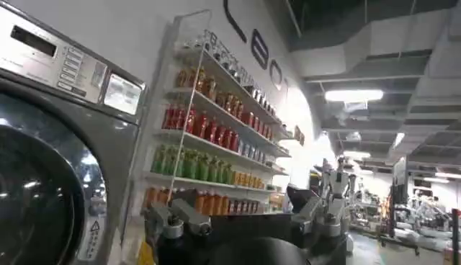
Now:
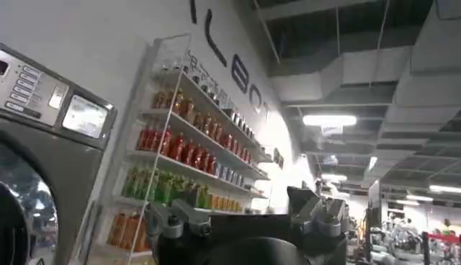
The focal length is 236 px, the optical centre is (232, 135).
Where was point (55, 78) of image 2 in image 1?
[94, 58]
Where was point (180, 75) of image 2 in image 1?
[202, 53]
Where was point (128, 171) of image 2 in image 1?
[156, 149]
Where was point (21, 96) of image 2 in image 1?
[69, 76]
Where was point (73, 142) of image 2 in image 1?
[113, 118]
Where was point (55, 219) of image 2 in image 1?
[101, 190]
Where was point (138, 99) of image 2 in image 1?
[162, 78]
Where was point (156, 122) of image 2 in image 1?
[180, 101]
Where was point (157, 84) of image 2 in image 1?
[179, 63]
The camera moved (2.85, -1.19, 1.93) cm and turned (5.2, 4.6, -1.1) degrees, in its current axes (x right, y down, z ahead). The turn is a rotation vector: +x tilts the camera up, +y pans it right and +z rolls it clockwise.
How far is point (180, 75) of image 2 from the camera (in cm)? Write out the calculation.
In image 1: (202, 53)
Lens distortion: small
Without the rotation = (202, 53) rotated by (-5.2, -4.6, 1.1) degrees = (185, 75)
Disparity in x = 185 - 180 = 5 px, too small to triangulate
Depth ~ 167.0 cm
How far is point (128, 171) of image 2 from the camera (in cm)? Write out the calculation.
In image 1: (156, 149)
Lens distortion: small
Without the rotation = (156, 149) rotated by (-5.2, -4.6, 1.1) degrees = (133, 170)
Disparity in x = 133 - 128 = 5 px, too small to triangulate
Depth ~ 165.2 cm
